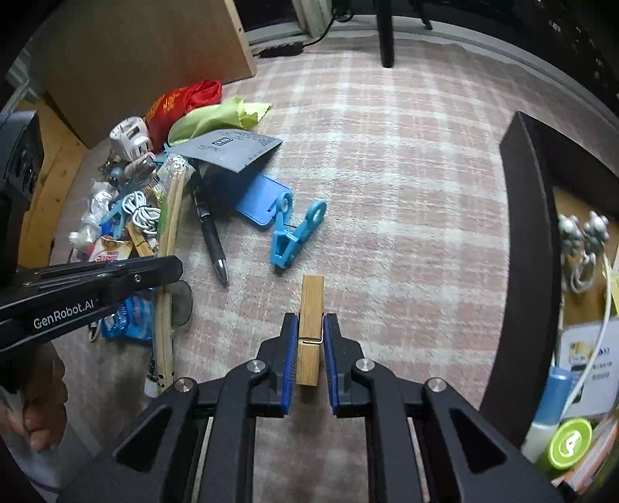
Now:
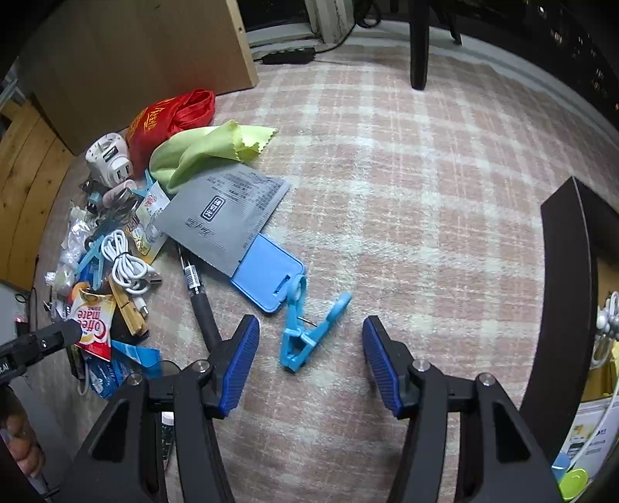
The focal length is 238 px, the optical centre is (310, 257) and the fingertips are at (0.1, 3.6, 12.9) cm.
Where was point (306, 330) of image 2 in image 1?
[291, 231]
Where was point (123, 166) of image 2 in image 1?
[144, 143]
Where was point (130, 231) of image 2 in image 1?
[151, 188]
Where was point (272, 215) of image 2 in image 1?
[268, 160]
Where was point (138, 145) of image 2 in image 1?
[157, 124]
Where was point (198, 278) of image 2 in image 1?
[208, 210]
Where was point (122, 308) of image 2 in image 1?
[138, 246]
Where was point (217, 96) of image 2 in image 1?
[223, 85]
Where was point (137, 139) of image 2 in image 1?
[156, 119]
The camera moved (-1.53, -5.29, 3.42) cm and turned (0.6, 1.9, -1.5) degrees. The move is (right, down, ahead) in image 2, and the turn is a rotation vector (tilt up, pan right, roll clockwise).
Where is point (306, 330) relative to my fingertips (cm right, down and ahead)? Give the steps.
In image 1: (291, 231)
Lens distortion: small
Without the rotation = (291, 231) rotated by (-0.6, -1.9, 1.5) degrees = (284, 233)
Shift in y = 233 - 330 = -97 px
Pixels from centre = 233 - 257 = -24 px
Depth = (focal length * move down - pixels from centre * move ahead) / shift = (238 * (-5.29) - (-24) * 3.42) / (-97) = (-1259.02 - (-82.08)) / (-97) = -1176.94 / (-97) = 12.1 cm
Right of the camera ~ -0.2 cm
Down from the camera ~ 3.9 cm
From the fingertips = (right, down, depth) - fingertips = (-0.2, 3.9, 12.1) - (0.1, 3.6, 12.9) = (-0.3, 0.3, -0.8) cm
Would the fingertips close on that exact spot? yes
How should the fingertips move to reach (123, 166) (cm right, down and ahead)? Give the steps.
In image 1: (144, 143)
Lens distortion: too large to triangulate
Estimated depth ~ 18.4 cm
Right of the camera ~ -20.2 cm
Down from the camera ~ -9.8 cm
From the fingertips = (right, down, depth) - fingertips = (-20.2, -9.8, 18.4) - (0.1, 3.6, 12.9) = (-20.3, -13.4, 5.5) cm
Would the fingertips close on that exact spot? no
